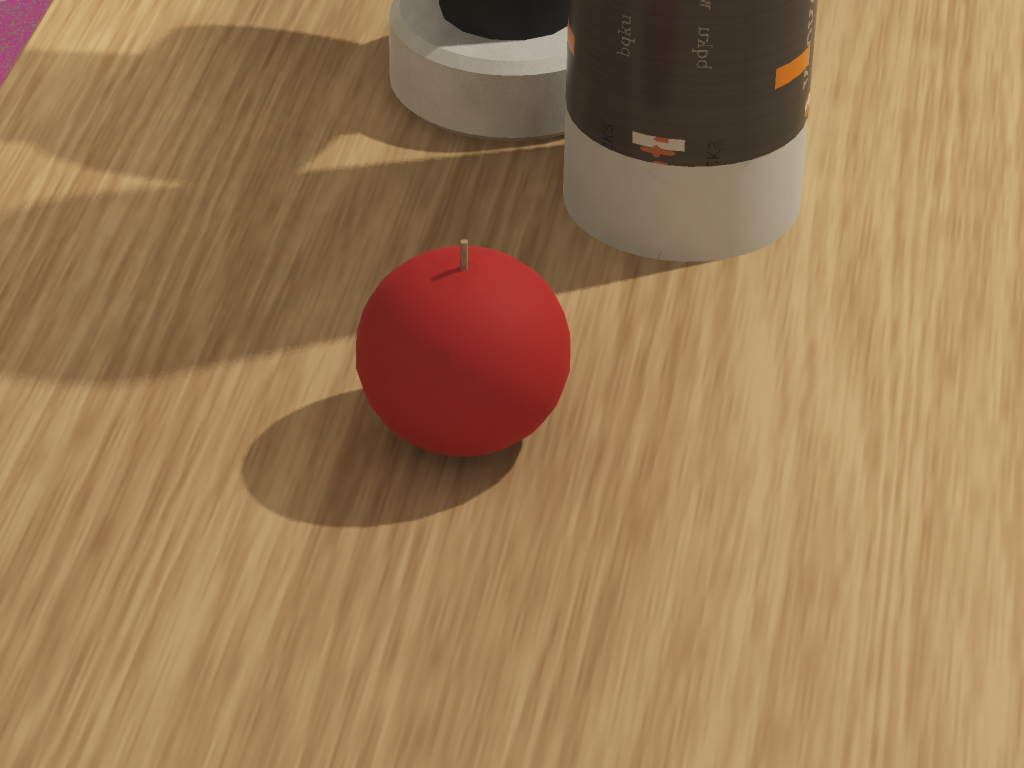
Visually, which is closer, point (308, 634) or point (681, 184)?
point (308, 634)

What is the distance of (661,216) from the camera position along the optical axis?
1.098 m

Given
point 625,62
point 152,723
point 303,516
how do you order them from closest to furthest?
1. point 152,723
2. point 303,516
3. point 625,62

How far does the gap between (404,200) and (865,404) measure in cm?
20.1

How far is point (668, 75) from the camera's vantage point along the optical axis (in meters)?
1.065

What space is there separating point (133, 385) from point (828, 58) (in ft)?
1.117

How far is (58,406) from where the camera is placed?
1.031 metres

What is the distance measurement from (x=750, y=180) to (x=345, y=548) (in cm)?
22.1

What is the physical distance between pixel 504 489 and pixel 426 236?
0.152m

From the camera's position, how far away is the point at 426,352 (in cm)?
97.2

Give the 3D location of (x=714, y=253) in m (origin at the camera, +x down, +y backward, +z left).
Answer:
(-0.047, -1.108, -0.073)

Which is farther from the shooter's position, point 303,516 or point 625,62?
point 625,62

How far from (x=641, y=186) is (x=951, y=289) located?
116mm

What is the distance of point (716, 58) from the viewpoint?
1060mm

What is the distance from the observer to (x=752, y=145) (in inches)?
42.75

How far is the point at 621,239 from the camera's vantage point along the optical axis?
111.1cm

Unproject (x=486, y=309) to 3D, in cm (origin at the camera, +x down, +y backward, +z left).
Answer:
(-2.3, -97.5, 0.8)

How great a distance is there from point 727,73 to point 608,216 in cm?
7.6

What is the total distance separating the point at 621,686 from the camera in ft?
3.024

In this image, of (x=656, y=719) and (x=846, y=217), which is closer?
(x=656, y=719)

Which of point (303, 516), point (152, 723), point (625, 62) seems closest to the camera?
point (152, 723)

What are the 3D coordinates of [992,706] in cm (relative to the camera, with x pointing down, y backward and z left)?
(9.6, -91.7, -14.3)

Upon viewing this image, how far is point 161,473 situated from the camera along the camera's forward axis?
1.003 m
